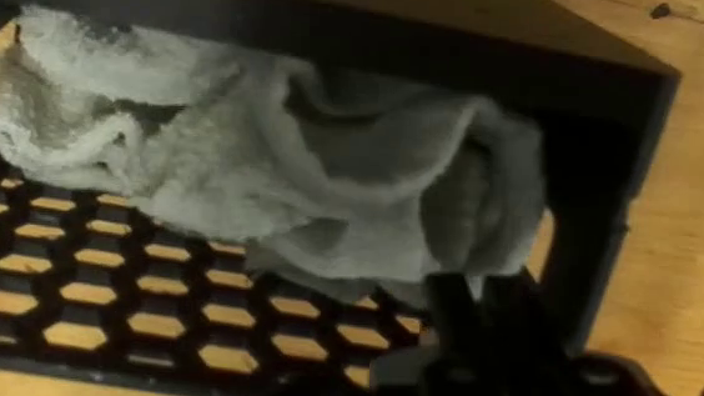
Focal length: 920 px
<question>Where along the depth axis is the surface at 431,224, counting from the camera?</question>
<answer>Approximately 195 millimetres.</answer>
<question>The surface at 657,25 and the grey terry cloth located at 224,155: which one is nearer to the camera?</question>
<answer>That would be the grey terry cloth located at 224,155.</answer>
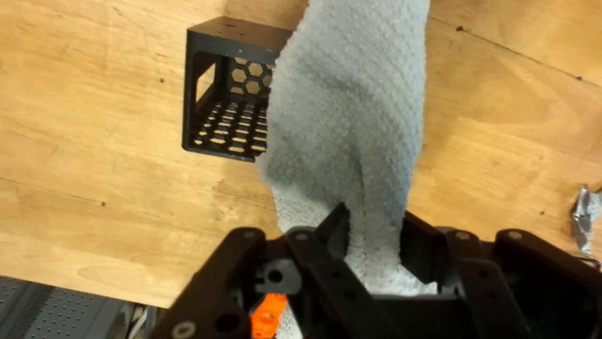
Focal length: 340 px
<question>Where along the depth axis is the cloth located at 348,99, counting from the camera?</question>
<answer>Approximately 141 millimetres.</answer>
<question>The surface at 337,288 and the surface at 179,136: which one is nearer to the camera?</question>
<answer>That would be the surface at 337,288.</answer>
